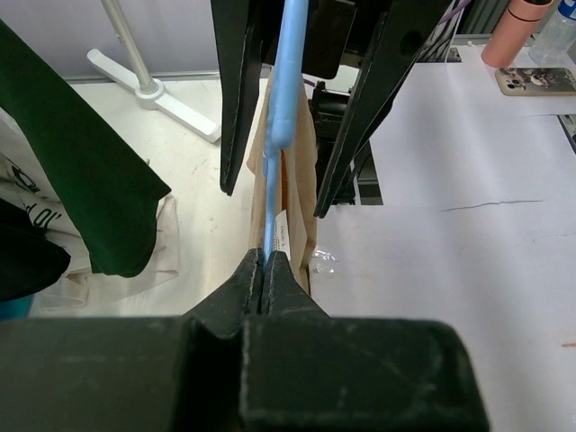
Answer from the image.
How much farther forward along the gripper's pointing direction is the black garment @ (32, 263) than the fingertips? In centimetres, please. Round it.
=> 10 centimetres.
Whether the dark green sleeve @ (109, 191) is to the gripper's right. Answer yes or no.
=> No.
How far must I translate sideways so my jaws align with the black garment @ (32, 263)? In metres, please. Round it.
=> 0.24 metres left.
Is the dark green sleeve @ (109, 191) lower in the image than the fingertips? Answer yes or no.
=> No.
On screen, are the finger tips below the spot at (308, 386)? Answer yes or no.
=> No.
